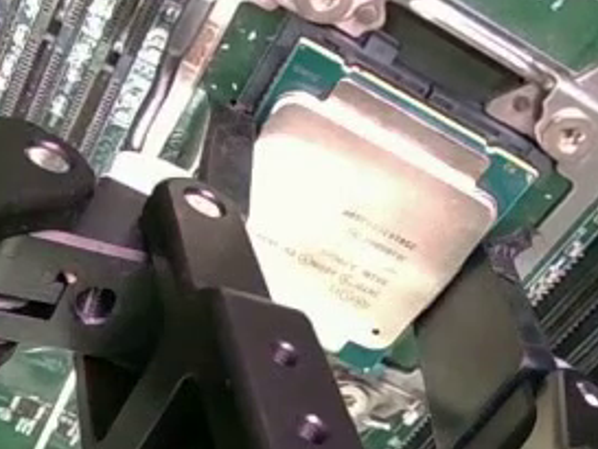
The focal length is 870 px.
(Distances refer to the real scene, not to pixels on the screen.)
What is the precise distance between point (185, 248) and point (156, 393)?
0.02 metres

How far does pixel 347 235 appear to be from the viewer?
0.485 feet

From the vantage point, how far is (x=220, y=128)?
5.30 inches

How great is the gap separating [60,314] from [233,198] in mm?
27

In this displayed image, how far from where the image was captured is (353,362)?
6.45 inches

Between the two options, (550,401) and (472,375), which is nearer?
(550,401)

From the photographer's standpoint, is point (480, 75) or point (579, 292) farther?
point (579, 292)

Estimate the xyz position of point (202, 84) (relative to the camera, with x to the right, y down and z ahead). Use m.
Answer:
(-0.016, -0.023, 0.145)

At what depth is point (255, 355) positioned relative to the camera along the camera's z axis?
0.08 metres

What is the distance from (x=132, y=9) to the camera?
0.14 meters

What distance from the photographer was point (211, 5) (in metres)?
0.14

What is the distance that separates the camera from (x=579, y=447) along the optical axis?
0.10 meters

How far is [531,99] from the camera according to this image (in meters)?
0.14

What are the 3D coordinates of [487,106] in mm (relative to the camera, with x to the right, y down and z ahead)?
(31, -19, 144)

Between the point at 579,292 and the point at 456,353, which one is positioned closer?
the point at 456,353

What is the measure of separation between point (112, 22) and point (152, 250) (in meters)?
0.05

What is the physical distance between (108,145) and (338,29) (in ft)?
0.15
